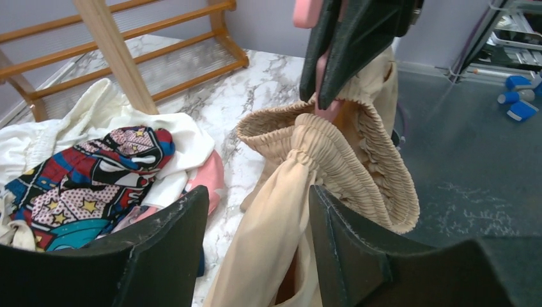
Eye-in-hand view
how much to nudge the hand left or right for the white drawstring left 340 millimeters
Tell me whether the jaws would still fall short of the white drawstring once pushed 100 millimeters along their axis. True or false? false
